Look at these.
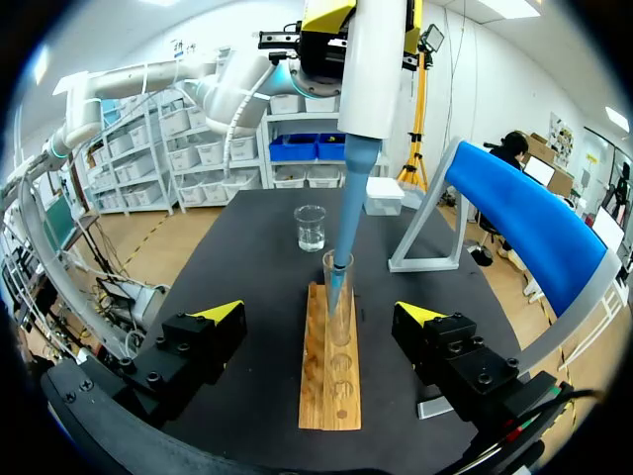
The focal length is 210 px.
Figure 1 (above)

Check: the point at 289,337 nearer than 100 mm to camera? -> no
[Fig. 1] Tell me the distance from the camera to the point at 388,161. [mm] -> 1824 mm
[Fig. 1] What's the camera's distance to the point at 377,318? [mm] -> 312 mm
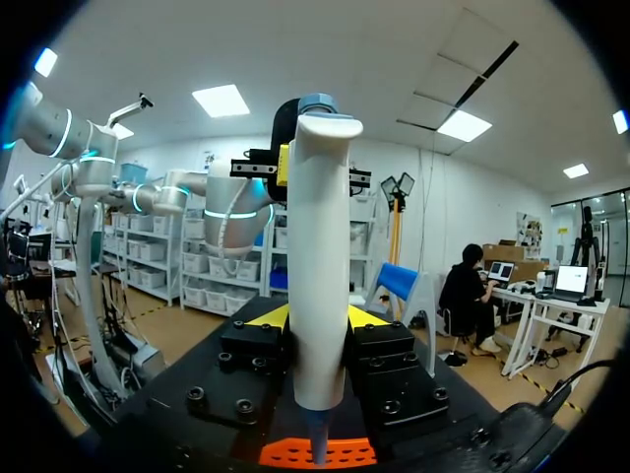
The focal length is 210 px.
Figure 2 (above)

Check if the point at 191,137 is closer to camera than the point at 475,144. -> no
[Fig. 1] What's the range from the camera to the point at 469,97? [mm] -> 1669 mm
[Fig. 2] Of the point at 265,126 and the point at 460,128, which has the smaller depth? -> the point at 460,128
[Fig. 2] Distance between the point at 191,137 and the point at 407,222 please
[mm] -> 3757 mm
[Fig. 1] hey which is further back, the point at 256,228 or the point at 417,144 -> the point at 417,144
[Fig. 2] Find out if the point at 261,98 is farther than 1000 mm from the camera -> yes
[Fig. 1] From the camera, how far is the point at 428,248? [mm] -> 450 mm
